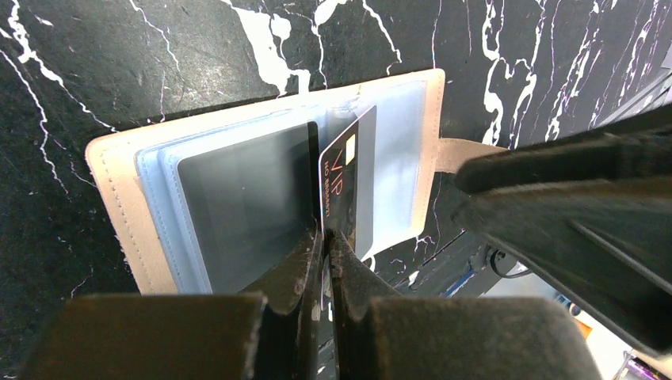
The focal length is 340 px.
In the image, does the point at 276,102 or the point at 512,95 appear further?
the point at 512,95

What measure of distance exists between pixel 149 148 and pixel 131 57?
0.085 feet

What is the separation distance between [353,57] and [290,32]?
0.03 meters

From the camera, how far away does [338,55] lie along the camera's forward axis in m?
0.14

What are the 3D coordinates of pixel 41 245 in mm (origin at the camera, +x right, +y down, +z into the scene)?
(-87, 16, 102)

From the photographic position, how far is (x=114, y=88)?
0.10 m

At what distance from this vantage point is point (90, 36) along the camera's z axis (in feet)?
0.29

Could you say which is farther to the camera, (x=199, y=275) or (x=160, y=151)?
(x=199, y=275)

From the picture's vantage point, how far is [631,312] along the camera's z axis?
115 mm

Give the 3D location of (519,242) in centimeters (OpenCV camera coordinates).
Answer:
(6.6, 1.7, 11.9)

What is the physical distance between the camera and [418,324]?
3.2 centimetres

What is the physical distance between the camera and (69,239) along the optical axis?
0.10 meters

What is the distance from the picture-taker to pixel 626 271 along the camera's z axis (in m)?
0.11

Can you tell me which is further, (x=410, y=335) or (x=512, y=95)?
(x=512, y=95)

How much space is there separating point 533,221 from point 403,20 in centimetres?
9.9

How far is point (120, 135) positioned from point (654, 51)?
0.54 metres

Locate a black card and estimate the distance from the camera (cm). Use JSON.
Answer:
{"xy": [349, 178], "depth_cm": 14.7}

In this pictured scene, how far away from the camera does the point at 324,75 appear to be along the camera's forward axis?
0.448 feet

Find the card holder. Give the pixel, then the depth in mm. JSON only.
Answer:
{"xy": [119, 198], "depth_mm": 103}
